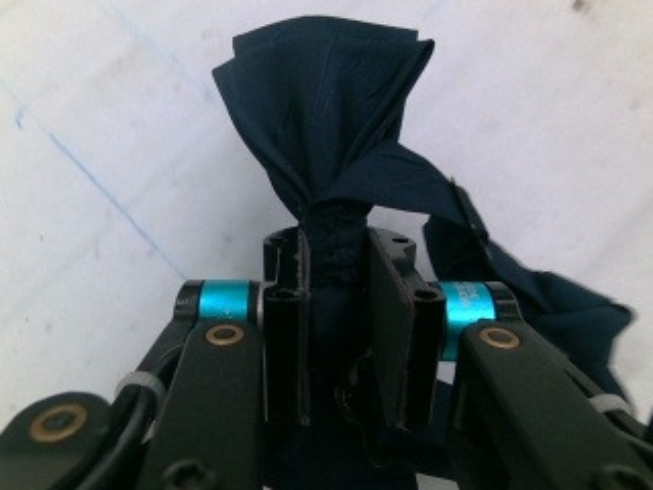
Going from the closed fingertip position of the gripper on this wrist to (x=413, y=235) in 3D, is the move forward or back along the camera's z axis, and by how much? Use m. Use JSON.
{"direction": "forward", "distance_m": 0.028}

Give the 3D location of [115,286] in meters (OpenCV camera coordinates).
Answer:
(-0.074, 0.015, 0.149)

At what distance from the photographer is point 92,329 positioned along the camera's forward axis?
0.145m

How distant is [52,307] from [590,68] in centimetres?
20.7

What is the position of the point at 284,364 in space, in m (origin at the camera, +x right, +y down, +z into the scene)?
(-0.008, 0.021, 0.078)

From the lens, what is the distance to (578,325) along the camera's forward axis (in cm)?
10.3

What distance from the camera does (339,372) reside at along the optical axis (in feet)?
0.297

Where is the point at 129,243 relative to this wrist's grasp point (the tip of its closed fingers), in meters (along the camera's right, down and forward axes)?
(-0.071, -0.008, 0.039)

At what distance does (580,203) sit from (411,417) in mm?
106

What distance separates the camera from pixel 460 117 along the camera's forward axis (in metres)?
0.159

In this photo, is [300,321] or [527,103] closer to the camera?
[300,321]

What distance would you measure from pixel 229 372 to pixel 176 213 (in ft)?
0.353

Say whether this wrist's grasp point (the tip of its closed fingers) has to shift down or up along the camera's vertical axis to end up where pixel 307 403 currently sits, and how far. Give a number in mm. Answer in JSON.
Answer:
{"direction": "down", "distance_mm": 21}

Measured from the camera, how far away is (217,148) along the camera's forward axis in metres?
0.162

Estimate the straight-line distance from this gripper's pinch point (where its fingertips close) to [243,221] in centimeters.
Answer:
5.1

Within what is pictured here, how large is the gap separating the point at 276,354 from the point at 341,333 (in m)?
0.018

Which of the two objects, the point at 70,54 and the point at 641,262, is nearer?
the point at 641,262

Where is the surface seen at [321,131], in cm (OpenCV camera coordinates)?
(-0.1, -2.3, 9.0)

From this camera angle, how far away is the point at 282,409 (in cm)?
7.9

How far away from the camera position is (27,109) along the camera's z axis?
0.172 metres

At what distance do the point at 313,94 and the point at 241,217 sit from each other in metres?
0.071

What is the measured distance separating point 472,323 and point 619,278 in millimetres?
93

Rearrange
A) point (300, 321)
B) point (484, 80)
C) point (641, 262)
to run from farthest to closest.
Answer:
point (484, 80)
point (641, 262)
point (300, 321)

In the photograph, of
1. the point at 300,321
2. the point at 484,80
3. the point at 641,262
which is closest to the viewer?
the point at 300,321

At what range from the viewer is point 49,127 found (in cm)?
16.9

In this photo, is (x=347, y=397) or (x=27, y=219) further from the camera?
(x=27, y=219)

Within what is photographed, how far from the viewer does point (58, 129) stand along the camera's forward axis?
168 mm
